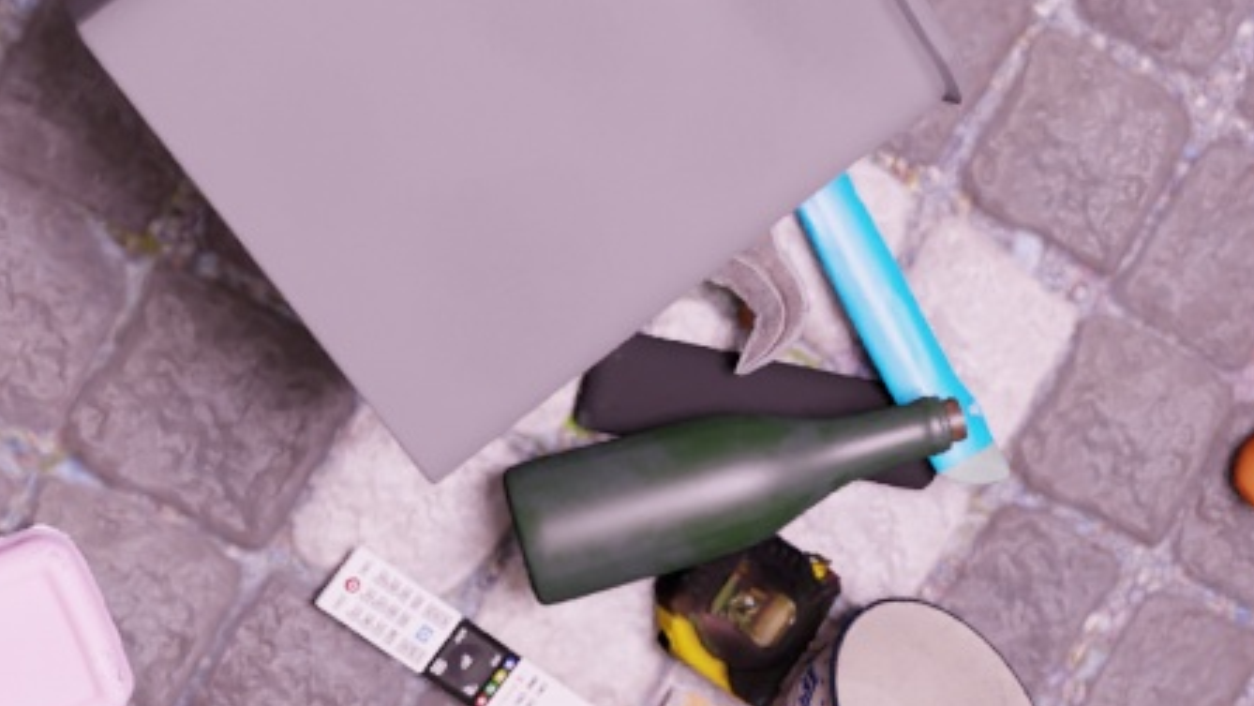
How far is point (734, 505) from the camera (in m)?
0.94
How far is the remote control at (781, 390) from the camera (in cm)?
100.0
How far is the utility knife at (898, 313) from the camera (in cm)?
99.6
